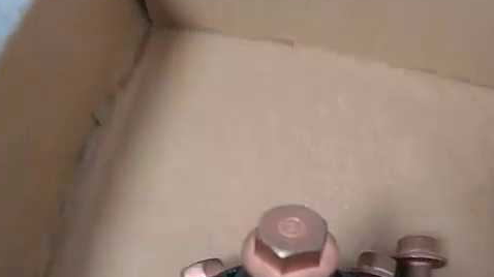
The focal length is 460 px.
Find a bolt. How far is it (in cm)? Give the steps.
Position in the image: (419, 254)
Opposite edges: (405, 276), (444, 265)
Apparent span = sqrt((444 - 405)**2 + (276 - 265)**2) = 41 px
True span ~ 1.6 cm
Distance = focal length * true span / apparent span = 460 * 1.6 / 41 = 18.0 cm
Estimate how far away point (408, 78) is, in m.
0.22
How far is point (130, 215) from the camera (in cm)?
18.3
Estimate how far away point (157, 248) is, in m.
0.18
